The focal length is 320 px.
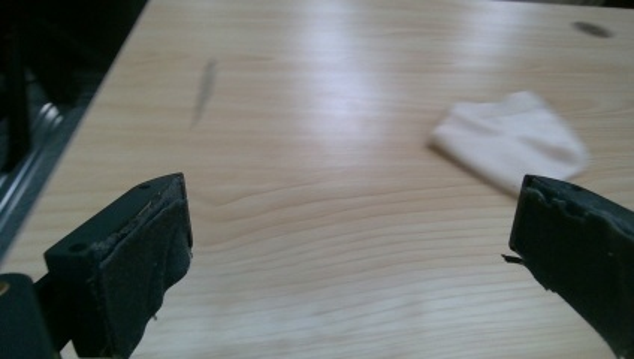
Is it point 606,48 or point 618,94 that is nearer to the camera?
point 618,94

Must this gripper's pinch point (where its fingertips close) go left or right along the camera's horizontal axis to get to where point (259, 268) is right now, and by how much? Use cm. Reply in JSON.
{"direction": "left", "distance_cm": 3.7}

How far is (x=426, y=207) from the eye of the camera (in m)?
0.191

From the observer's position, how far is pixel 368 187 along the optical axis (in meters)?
0.196

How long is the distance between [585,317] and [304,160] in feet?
0.514

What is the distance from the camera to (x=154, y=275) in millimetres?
70

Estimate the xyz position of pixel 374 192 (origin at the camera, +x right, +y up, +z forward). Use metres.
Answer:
(0.035, -0.008, 0.194)

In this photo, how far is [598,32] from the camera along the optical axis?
17.07 inches

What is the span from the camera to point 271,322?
13.8 cm

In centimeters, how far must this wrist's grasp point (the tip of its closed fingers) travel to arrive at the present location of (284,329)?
6.6

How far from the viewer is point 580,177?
0.225m

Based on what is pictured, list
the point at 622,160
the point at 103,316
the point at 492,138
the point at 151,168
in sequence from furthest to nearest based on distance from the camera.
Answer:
the point at 622,160 → the point at 492,138 → the point at 151,168 → the point at 103,316

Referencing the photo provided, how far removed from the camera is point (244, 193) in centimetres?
18.2

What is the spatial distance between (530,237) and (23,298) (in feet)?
0.336

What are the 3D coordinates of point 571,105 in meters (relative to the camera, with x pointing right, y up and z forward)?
(0.232, 0.066, 0.290)

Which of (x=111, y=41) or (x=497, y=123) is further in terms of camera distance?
(x=111, y=41)

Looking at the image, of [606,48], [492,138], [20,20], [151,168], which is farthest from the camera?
[20,20]

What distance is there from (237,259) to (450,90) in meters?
0.233

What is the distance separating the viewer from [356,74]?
28.4 centimetres

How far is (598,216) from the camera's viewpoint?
0.064 metres

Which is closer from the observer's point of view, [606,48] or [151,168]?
[151,168]

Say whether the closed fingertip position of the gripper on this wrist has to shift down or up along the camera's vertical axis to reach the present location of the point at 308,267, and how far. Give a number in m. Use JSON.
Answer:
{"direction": "down", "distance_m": 0.036}

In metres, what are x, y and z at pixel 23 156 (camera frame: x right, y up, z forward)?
(-0.932, 0.072, 1.024)

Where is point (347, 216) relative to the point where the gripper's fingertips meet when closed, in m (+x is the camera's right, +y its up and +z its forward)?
(0.007, -0.014, 0.067)

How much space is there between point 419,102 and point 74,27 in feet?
4.423

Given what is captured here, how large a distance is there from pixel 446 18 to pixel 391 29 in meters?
0.095

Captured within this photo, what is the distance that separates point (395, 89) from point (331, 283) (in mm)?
185
